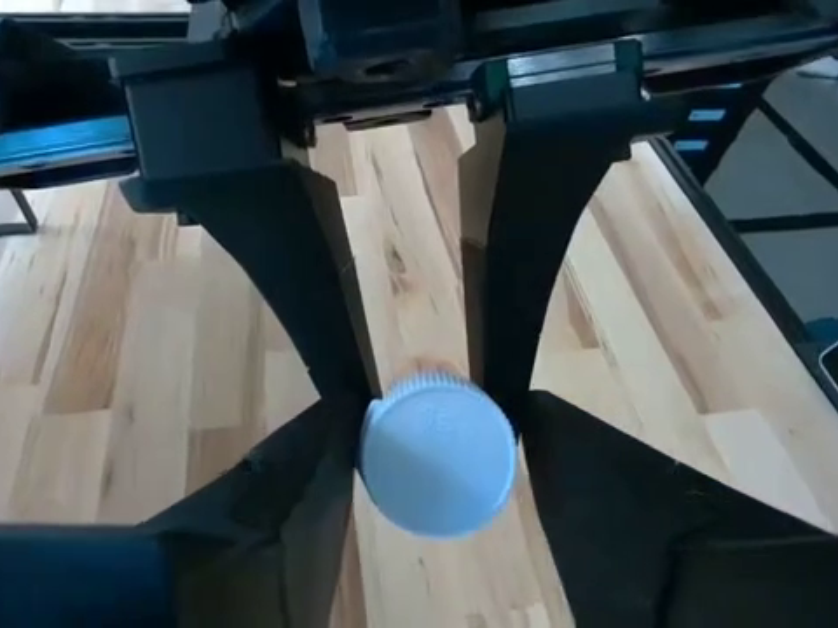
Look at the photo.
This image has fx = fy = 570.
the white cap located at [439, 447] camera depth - 0.096 m.
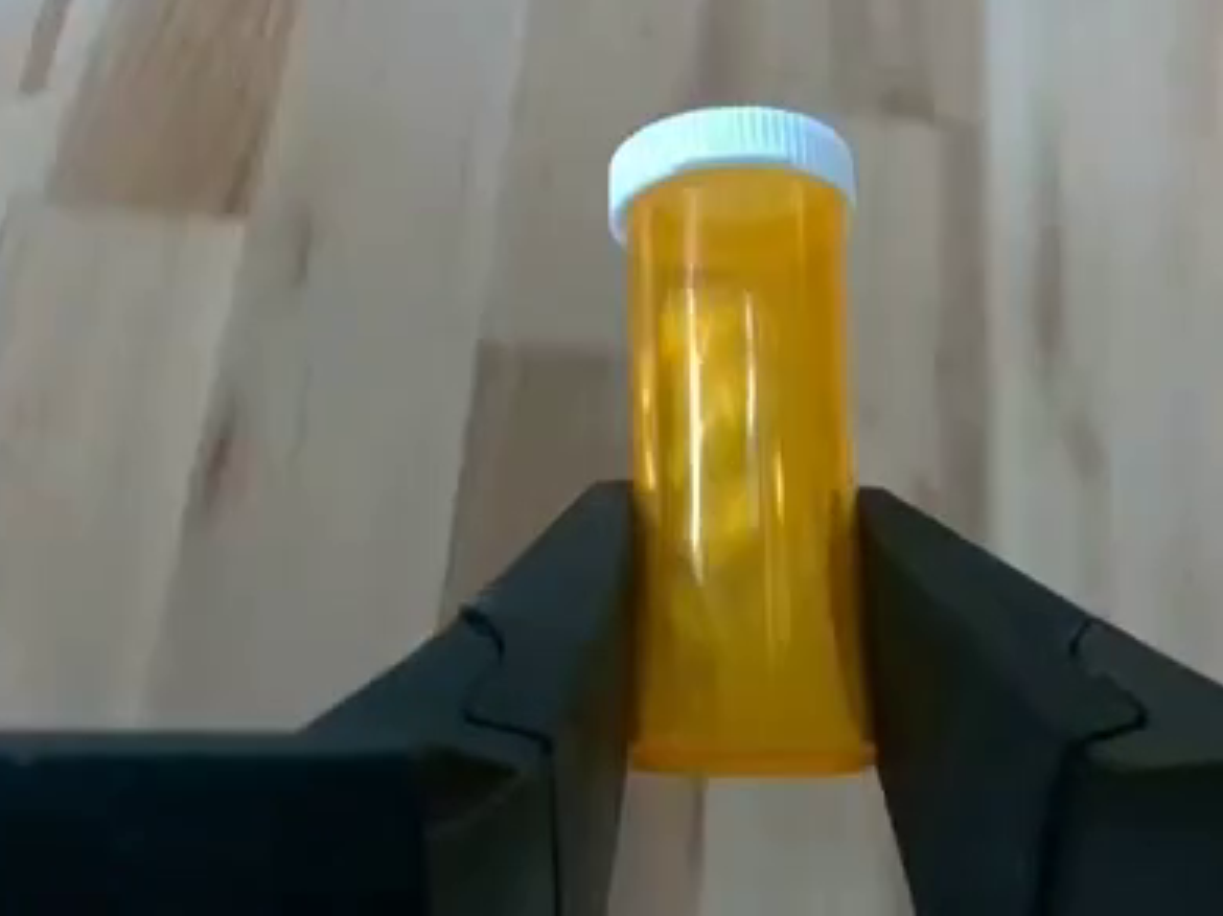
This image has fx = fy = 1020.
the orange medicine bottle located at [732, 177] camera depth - 0.104 m.
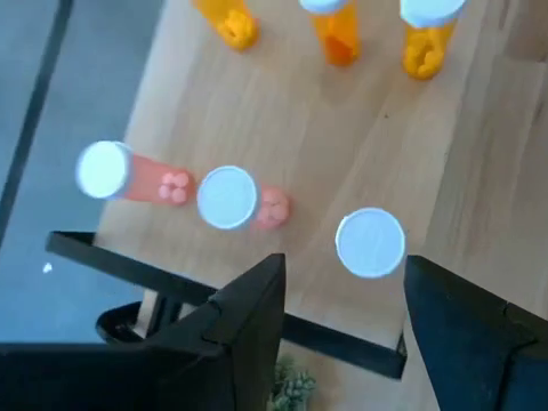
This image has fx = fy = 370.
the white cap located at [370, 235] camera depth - 0.140 m.
